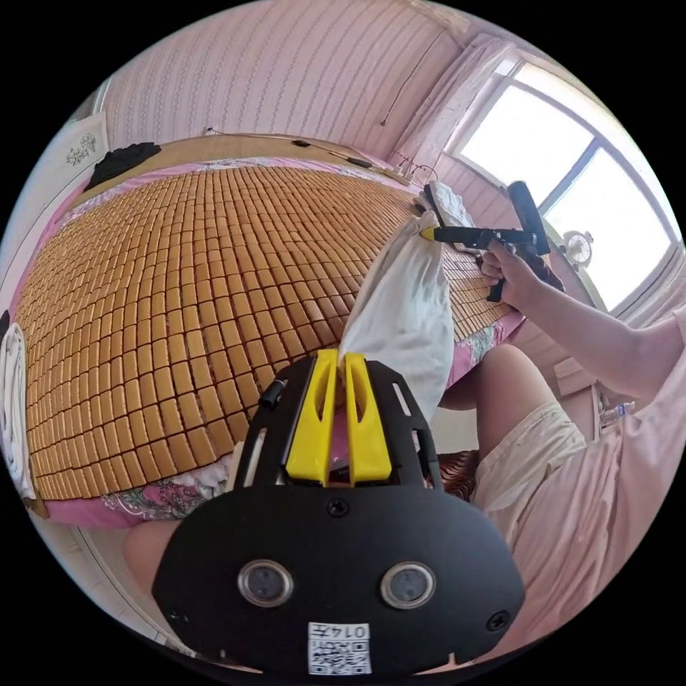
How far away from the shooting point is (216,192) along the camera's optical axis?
36.7 centimetres

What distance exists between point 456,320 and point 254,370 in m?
0.419

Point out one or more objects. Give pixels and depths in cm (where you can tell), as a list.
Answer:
- window [572,171]
- pink flowered bedsheet [150,496]
- bamboo mat [193,286]: 23.7 cm
- white shirt [411,307]

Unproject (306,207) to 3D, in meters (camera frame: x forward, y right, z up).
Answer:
(0.443, -0.103, 0.368)

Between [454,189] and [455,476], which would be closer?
[455,476]

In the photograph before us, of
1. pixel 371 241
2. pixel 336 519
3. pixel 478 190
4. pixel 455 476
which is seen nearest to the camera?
pixel 336 519

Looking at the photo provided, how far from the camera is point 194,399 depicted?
0.182 meters

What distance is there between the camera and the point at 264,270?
0.963 feet

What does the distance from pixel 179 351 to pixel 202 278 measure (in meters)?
0.123

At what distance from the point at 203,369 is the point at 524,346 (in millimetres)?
1972

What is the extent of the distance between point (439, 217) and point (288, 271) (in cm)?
70.3

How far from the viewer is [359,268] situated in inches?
14.76

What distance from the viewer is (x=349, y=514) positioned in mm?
43

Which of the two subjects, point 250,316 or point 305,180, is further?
point 305,180

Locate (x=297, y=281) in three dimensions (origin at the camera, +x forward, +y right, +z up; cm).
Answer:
(30.8, -7.9, 10.8)

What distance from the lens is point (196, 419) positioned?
0.570 feet

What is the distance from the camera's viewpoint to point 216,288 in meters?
0.250

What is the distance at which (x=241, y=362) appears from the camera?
0.222 metres
